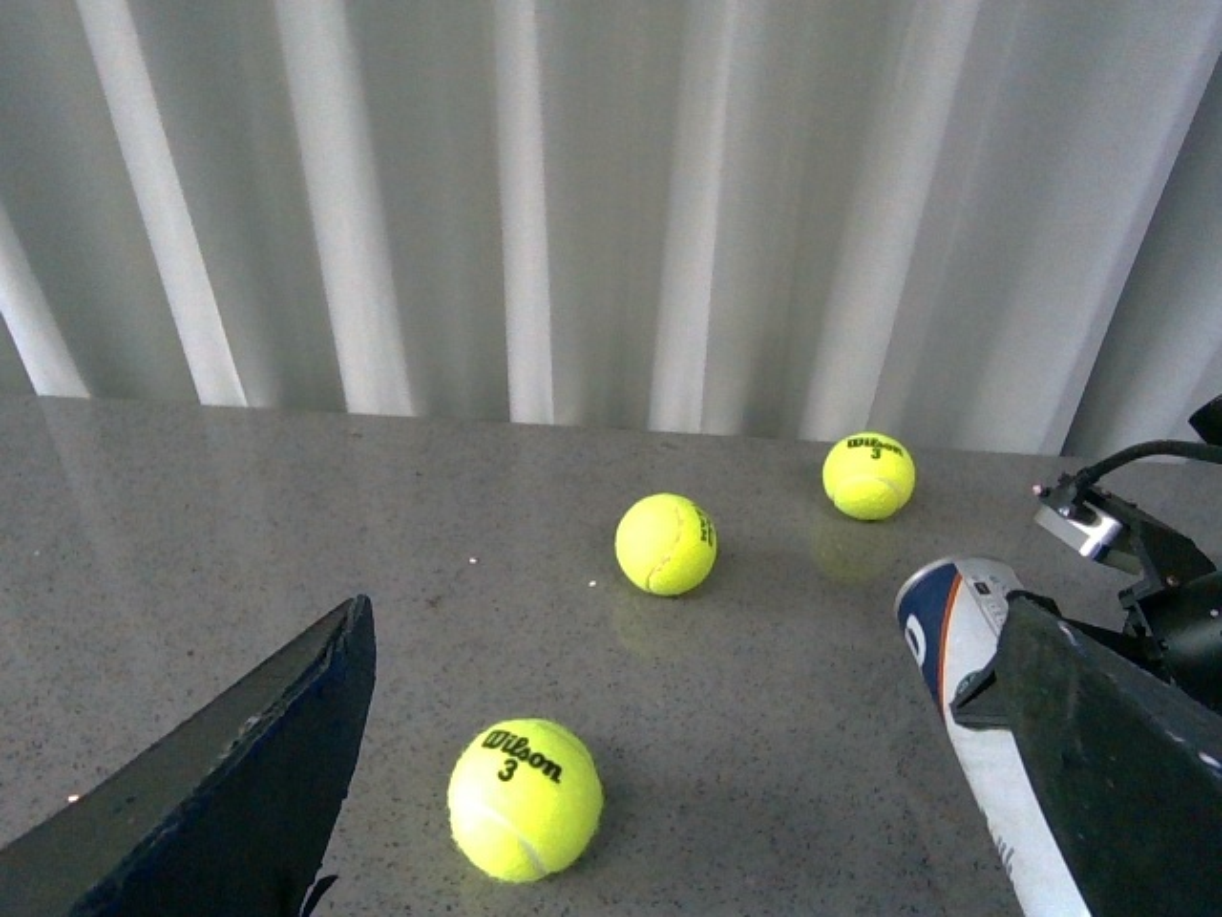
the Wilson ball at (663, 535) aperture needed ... 6.7 centimetres
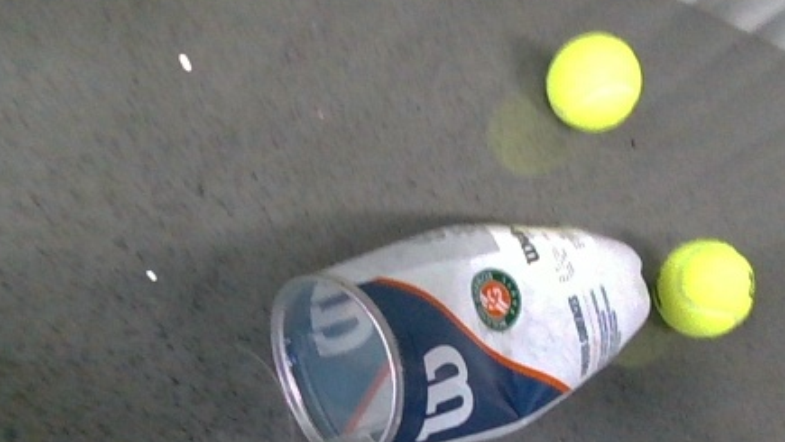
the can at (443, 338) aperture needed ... 9.2 centimetres
